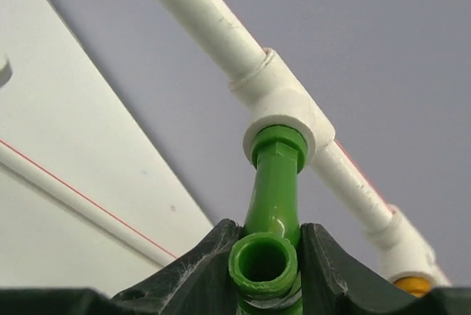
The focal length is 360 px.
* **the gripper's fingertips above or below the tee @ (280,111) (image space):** Below.
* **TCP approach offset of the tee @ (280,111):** 0.057 meters.
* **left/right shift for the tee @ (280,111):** 0.004 meters right.
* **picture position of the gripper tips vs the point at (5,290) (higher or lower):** Higher.
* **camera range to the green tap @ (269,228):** 0.126 meters.
